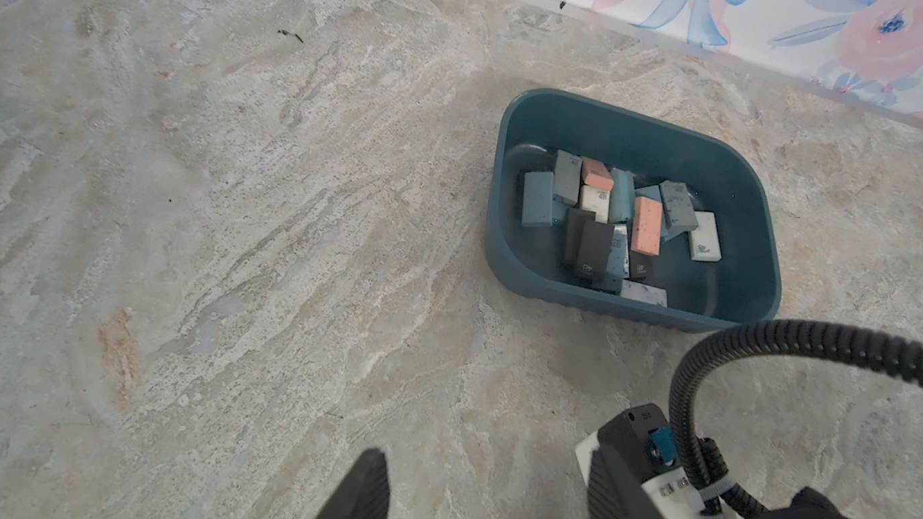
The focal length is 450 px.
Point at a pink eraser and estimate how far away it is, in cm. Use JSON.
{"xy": [647, 221], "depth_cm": 39.1}
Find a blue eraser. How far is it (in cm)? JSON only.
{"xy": [539, 181], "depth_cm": 38.3}
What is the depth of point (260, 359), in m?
0.30
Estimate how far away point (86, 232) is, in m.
0.30
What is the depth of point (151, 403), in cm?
27.6
